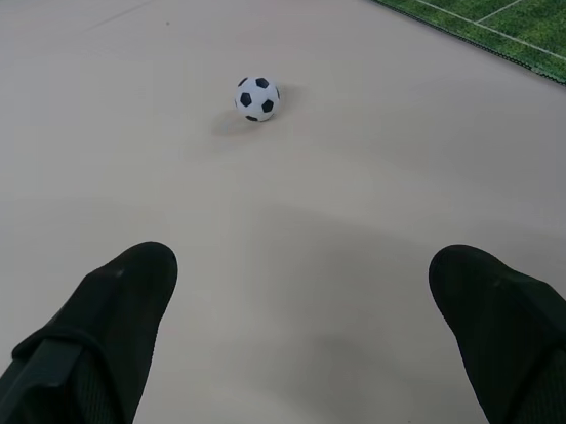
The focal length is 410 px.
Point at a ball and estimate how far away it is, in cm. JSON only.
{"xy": [257, 98], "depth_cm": 21.6}
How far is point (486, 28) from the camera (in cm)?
22.8
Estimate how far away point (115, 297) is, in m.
0.071
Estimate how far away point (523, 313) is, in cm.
6.9
